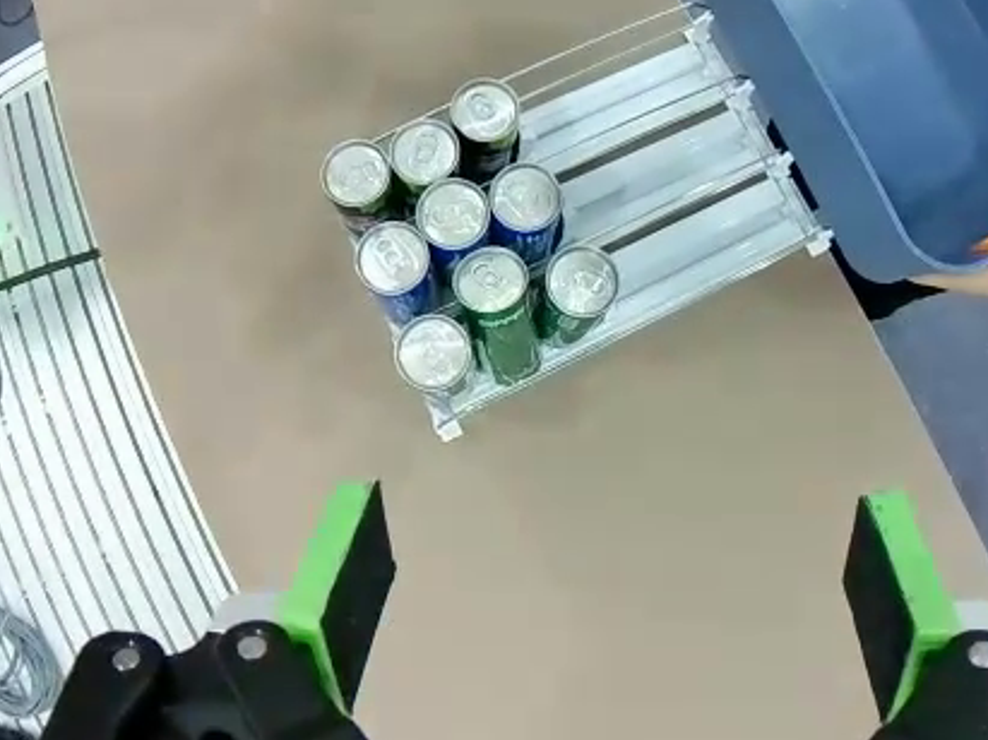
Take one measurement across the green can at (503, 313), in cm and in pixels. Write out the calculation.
Real size ≈ 4.4 cm
Opposite edges: (471, 327), (529, 303)
Size in the image = √((529 - 471)² + (327 - 303)²) = 63 px
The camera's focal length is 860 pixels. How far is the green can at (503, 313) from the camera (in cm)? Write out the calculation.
Depth = focal length × real size / size in the image = 860 × 4.4 / 63 = 60.1 cm
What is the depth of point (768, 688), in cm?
67.4
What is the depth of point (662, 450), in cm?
71.1
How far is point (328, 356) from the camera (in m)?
0.701
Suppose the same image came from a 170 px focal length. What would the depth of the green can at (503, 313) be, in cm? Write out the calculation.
Depth = focal length × real size / size in the image = 170 × 4.4 / 63 = 11.9 cm
